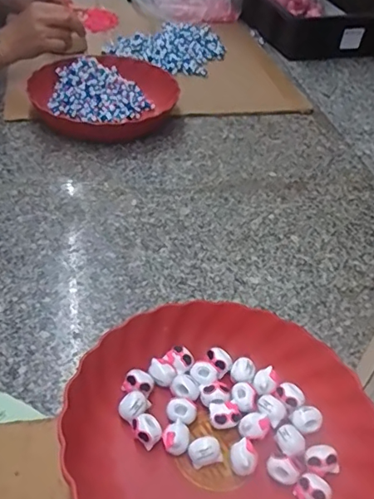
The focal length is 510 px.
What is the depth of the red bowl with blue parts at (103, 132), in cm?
86.4
